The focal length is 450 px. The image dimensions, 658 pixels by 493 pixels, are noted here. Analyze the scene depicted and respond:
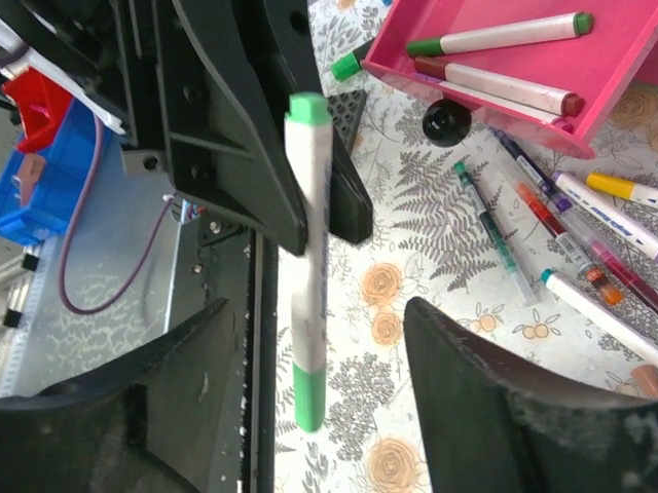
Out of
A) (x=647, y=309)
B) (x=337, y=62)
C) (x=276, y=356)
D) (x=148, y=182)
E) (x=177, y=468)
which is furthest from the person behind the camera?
(x=148, y=182)

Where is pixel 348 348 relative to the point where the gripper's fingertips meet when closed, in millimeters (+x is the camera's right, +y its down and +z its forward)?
(20, 69, 235)

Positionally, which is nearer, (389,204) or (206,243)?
(389,204)

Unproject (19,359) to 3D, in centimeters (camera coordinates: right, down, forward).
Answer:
(-48.8, 17.9, 68.2)

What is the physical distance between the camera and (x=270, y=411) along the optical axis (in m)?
0.403

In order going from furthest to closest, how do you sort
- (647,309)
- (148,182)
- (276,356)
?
1. (148,182)
2. (276,356)
3. (647,309)

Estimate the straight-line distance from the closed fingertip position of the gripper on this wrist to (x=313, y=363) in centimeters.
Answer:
2.0

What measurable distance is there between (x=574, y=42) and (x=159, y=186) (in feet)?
1.868

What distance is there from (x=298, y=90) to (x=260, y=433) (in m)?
0.340

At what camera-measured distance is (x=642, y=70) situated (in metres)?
0.324

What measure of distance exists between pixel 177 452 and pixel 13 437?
0.164 ft

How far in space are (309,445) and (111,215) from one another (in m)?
0.529

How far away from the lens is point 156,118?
18.0 centimetres

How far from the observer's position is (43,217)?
2.384 ft

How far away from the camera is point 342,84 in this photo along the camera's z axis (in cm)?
53.5

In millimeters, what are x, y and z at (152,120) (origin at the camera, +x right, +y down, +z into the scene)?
(-71, -51, 179)

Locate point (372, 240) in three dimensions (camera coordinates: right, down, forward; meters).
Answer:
(0.040, -0.005, 0.418)

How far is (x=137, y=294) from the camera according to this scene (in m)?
0.582

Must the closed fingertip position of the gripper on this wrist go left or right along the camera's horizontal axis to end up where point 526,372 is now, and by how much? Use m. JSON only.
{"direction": "right", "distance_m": 0.041}

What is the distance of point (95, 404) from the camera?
6.1cm

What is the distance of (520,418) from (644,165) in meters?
0.335

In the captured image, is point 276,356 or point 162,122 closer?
point 162,122

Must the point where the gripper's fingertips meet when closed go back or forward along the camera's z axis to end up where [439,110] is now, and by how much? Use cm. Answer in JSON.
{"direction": "forward", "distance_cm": 13.2}

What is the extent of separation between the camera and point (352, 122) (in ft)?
1.597

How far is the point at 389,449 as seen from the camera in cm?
33.1

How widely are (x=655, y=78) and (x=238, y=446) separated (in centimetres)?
44.7
